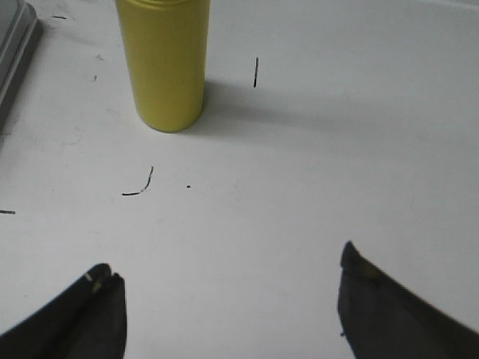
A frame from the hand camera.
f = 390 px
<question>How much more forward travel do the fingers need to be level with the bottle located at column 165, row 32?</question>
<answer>0.173 m</answer>
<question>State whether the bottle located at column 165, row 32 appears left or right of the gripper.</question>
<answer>left</answer>
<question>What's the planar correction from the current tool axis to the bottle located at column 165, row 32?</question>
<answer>0.041 m to the left, 0.072 m up</answer>
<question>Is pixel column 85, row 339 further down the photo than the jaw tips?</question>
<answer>yes</answer>
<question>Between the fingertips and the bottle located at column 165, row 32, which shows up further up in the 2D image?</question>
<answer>the bottle located at column 165, row 32</answer>
